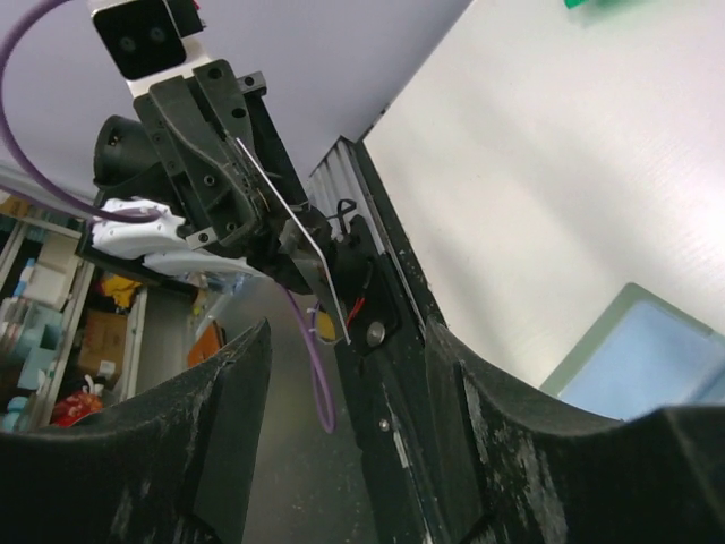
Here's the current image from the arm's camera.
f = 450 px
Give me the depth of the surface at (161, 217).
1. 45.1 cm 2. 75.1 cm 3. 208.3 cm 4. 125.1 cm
1

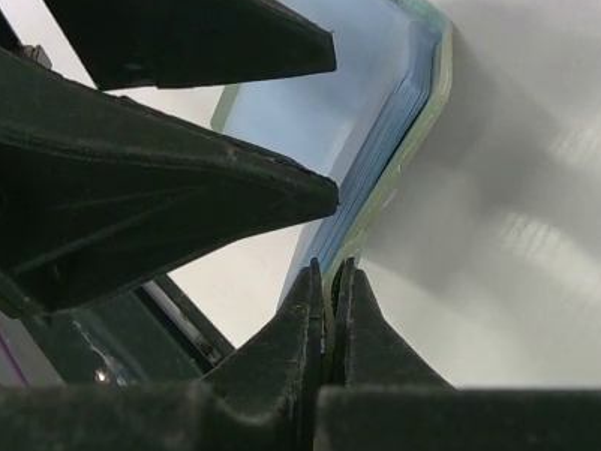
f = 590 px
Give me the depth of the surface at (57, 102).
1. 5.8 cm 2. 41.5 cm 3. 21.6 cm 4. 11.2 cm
4

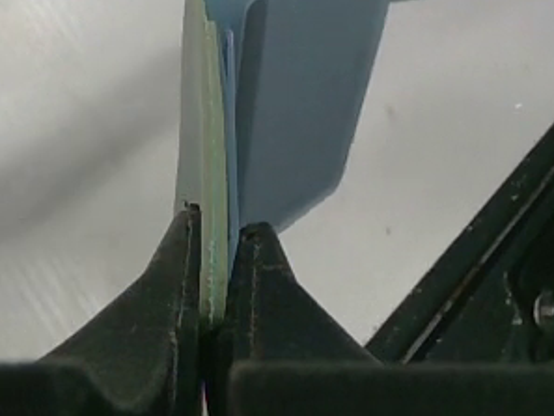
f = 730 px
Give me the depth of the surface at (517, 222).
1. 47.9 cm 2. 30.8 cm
1

